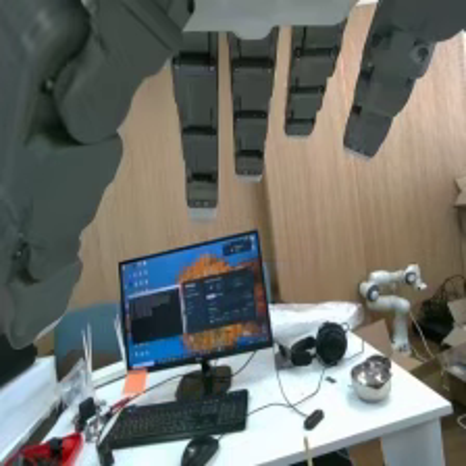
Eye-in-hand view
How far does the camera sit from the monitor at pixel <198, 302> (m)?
Approx. 1.052 m
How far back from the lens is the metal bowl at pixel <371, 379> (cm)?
Approx. 79.2 cm
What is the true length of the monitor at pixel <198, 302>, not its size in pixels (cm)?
Approx. 54.2 cm
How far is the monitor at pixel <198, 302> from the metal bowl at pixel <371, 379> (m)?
Approx. 0.589 m
